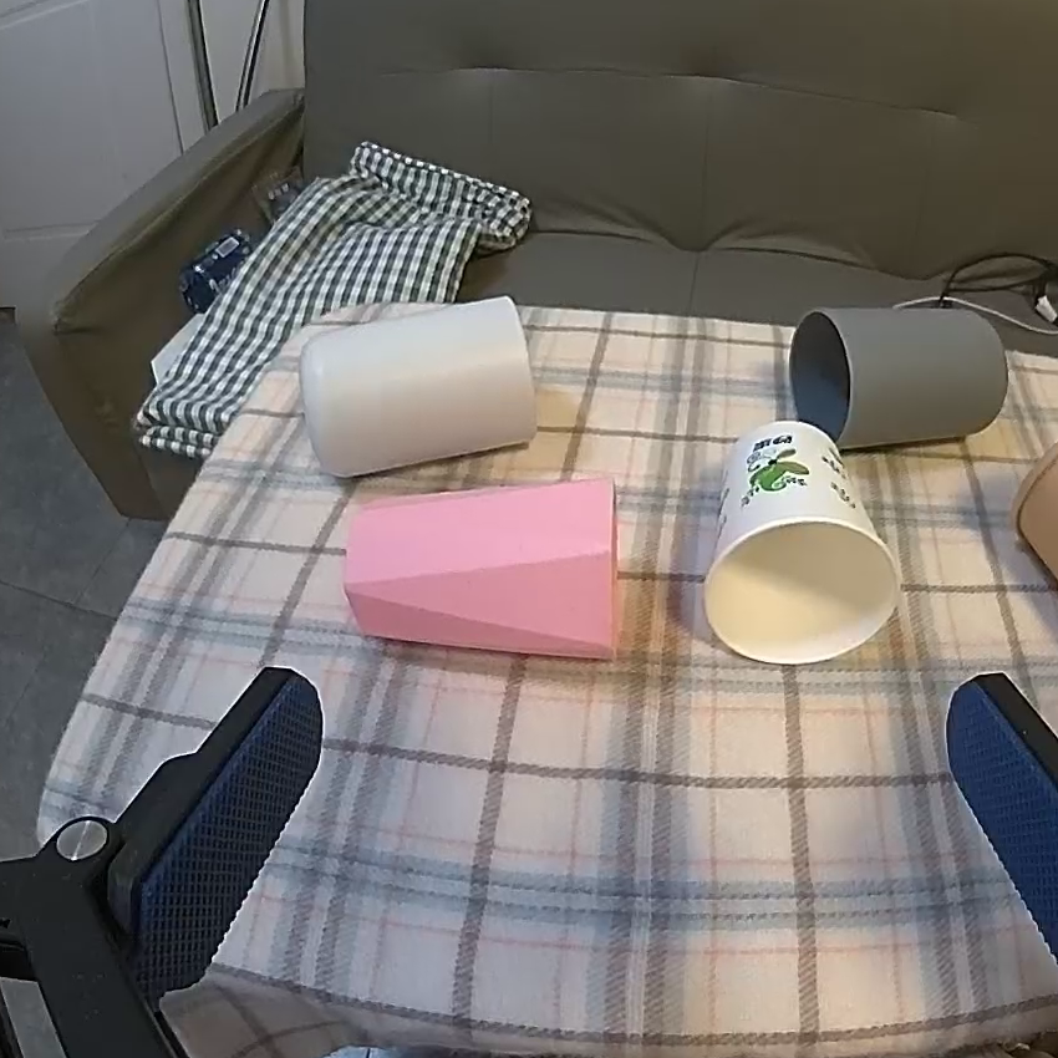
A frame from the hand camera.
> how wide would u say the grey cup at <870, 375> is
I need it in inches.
2.6 inches
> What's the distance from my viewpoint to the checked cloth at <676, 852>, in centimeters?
22.9 centimeters
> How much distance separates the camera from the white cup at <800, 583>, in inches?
11.2 inches
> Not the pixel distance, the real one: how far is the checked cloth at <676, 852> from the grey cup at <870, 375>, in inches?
8.8 inches
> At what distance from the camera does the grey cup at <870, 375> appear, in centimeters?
34.2 centimeters
